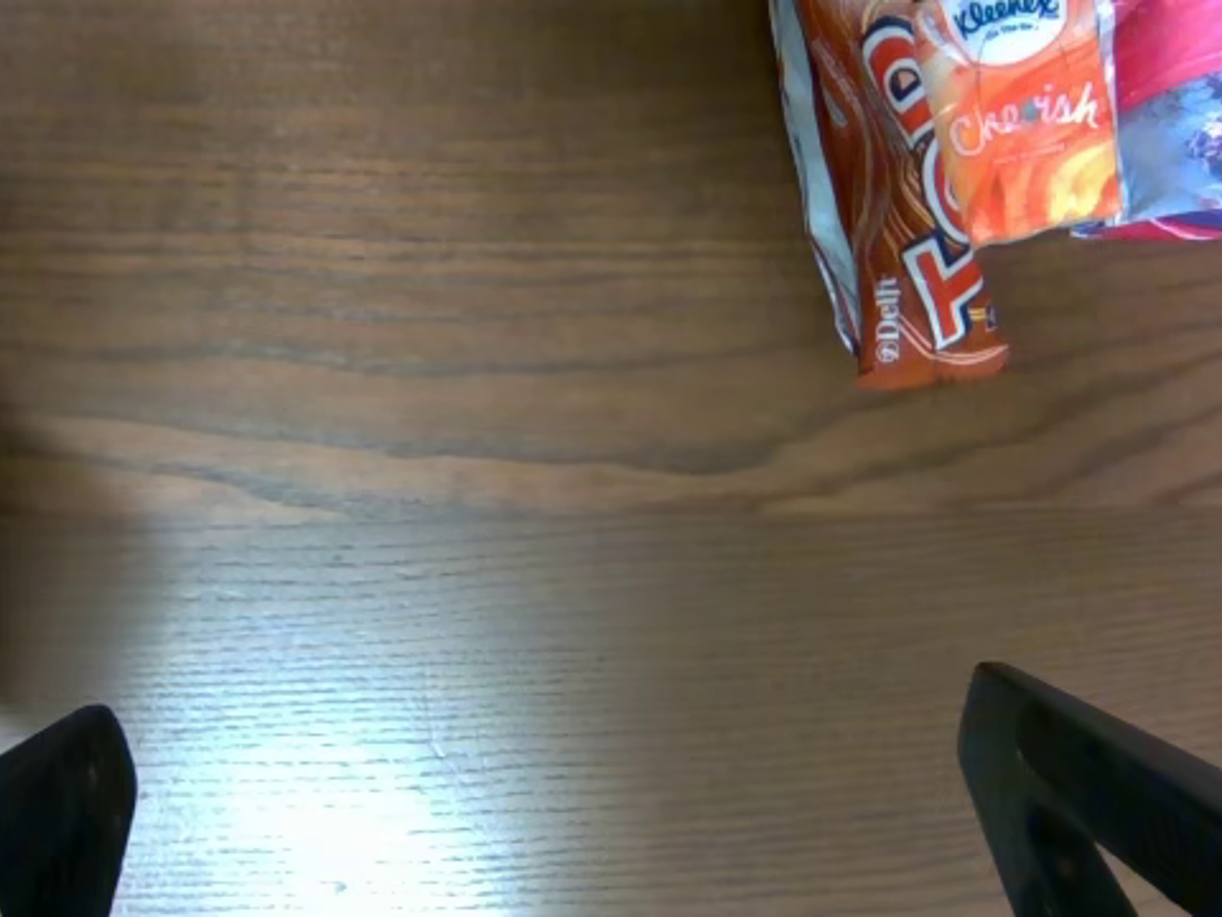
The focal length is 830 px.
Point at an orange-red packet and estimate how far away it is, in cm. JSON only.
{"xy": [1017, 59], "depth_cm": 23.5}
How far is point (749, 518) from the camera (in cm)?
27.8
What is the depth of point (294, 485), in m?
0.264
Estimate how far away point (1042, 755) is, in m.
0.080
